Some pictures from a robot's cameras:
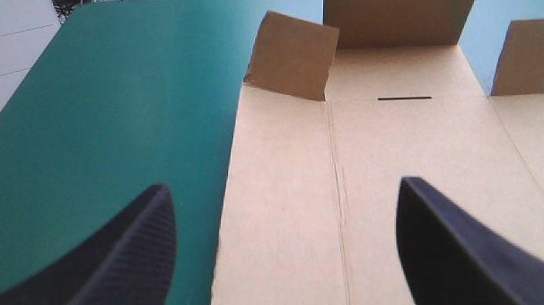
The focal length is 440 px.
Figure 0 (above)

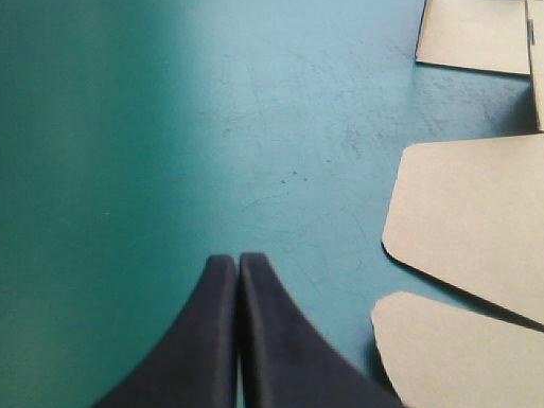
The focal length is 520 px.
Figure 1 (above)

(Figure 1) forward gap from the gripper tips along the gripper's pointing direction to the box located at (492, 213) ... 21.6cm.
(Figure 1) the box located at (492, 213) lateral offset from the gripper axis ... 17.5cm to the right.
